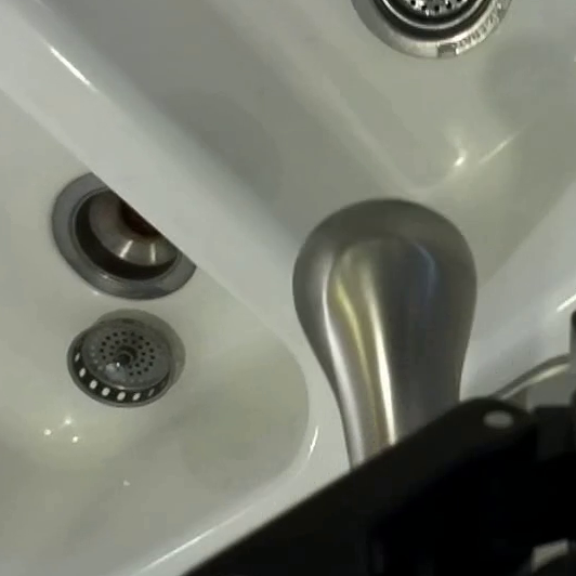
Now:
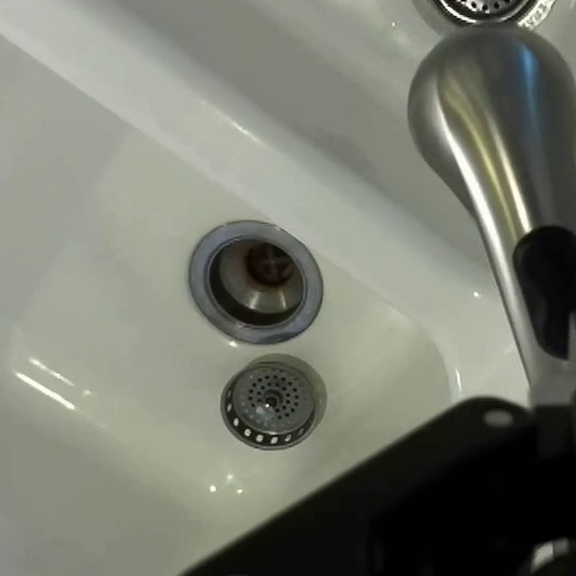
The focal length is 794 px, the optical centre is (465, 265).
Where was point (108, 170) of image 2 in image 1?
out of view
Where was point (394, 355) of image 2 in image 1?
[262, 337]
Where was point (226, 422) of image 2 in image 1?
[71, 372]
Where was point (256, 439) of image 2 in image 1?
[101, 392]
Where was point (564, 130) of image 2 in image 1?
[455, 350]
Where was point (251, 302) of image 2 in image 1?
[121, 251]
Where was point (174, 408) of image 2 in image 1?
[17, 345]
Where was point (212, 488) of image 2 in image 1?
[47, 432]
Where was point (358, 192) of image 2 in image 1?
[248, 211]
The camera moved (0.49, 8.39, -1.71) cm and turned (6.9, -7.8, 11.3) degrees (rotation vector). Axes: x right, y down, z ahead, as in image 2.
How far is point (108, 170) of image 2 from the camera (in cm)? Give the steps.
Same point in image 1: out of view, so can't triangulate
Depth by eye ≈ 63.0 cm
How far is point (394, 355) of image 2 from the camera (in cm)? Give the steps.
Same point in image 1: (262, 337)
Lens distortion: small
Without the rotation = (262, 337) rotated by (-6.9, 7.8, -11.3) degrees = (398, 460)
Parallax in y = 460 − 355 = 105 px
Pixels from centre = 460 − 265 = 195 px
Depth = (focal length × move down − pixels from centre × move ahead) / parallax = (794 × 8.39 − 195 × (-1.71)) / 105 = (6661.66 − (-333.45)) / 105 = 6995.11 / 105 = 66.6 cm
